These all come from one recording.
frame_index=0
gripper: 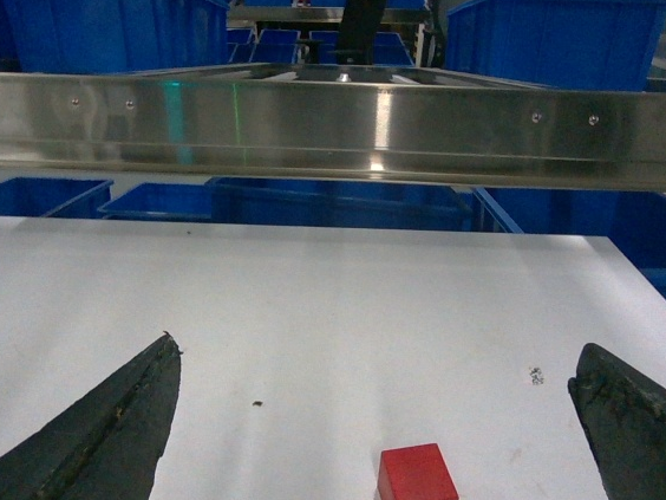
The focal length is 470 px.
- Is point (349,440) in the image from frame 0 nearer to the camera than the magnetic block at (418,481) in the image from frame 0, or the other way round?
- The magnetic block at (418,481) in the image from frame 0
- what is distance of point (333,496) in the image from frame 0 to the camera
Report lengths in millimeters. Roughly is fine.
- 291 mm
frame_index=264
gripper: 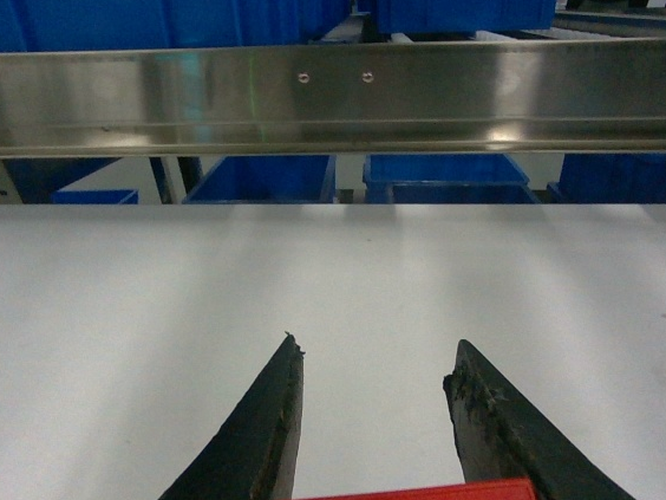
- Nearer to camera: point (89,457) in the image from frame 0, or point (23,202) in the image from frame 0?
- Point (89,457) in the image from frame 0
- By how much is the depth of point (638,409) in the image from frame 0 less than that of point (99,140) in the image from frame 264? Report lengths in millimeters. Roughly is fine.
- 389 mm
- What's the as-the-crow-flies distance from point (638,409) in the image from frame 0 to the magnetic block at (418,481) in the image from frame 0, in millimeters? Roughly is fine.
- 202 mm
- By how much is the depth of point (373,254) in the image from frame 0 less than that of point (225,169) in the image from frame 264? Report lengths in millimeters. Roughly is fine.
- 849 mm
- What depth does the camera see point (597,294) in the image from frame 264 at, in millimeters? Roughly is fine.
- 413 mm
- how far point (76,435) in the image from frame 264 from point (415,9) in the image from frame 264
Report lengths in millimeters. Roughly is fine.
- 831 mm
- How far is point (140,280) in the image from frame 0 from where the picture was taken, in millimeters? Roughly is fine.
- 484 mm
